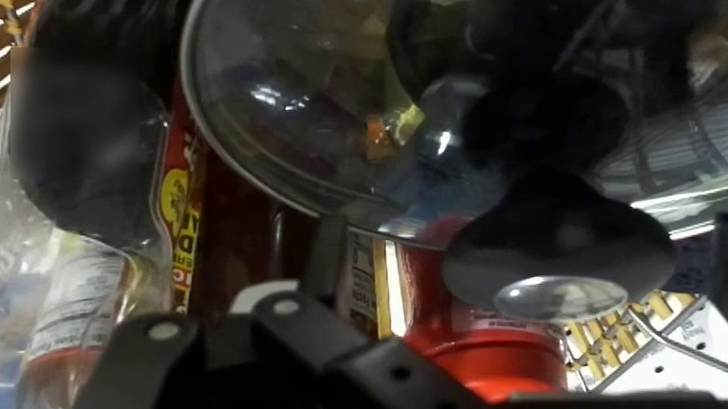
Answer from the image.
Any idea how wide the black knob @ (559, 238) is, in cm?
4.0
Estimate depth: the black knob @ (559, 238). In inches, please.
5.9
